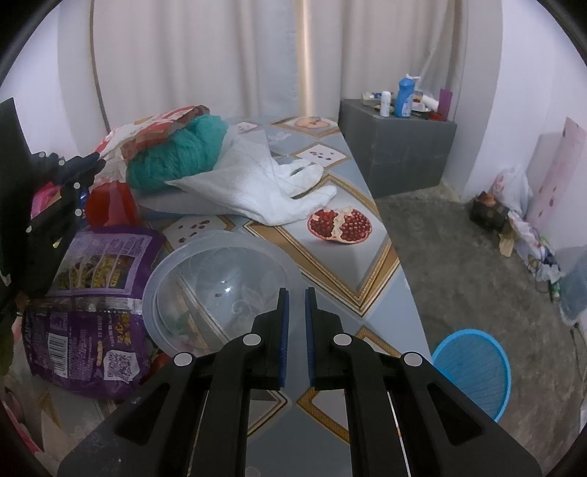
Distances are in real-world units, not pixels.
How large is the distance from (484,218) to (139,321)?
125.8 cm

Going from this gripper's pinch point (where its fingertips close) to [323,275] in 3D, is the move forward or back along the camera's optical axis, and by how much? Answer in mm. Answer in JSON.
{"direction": "forward", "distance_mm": 46}

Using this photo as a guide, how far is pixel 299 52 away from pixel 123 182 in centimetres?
95.8

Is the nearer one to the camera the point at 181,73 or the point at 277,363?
the point at 277,363

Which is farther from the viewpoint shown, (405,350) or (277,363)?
(405,350)

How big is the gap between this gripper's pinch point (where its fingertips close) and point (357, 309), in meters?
0.048

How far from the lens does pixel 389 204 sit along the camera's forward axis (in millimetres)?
975

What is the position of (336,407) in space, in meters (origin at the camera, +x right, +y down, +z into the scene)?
(0.022, 0.098, 0.107)

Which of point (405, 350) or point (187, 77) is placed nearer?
point (405, 350)

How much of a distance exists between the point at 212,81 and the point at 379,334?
3.771 feet

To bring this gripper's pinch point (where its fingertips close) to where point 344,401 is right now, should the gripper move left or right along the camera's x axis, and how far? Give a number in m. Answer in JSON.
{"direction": "right", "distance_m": 0.025}

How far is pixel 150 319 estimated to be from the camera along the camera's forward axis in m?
0.119

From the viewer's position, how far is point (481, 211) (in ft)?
2.784

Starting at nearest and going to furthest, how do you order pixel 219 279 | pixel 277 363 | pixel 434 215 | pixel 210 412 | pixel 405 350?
1. pixel 210 412
2. pixel 277 363
3. pixel 405 350
4. pixel 219 279
5. pixel 434 215

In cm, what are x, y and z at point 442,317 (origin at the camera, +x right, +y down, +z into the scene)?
(45.8, 24.4, 59.5)

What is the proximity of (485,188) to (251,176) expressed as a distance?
1370 mm

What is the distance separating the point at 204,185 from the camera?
19.1 cm

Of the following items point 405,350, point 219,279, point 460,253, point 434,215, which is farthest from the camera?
point 434,215

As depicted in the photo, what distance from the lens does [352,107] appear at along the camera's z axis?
2.722 ft

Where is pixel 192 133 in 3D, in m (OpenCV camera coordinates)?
(-0.109, -0.109, 0.191)

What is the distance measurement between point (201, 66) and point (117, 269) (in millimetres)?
1064

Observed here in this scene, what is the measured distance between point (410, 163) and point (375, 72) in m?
0.499

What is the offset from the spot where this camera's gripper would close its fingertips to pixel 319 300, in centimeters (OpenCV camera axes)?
(1.3, 0.6, 3.1)

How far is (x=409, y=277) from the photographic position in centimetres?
70.8

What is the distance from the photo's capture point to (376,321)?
0.482 ft

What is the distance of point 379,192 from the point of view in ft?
3.240

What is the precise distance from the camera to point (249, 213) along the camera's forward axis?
8.11 inches
